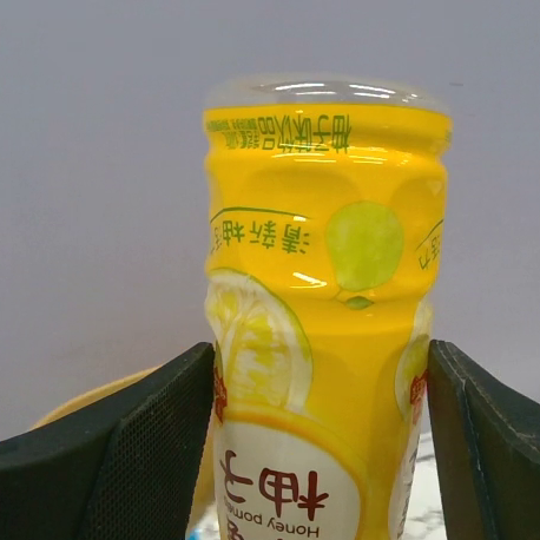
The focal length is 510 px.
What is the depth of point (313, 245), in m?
0.12
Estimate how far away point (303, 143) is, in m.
0.11
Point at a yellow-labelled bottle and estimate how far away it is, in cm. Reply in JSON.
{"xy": [324, 168], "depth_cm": 11.1}
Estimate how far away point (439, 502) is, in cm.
64.7
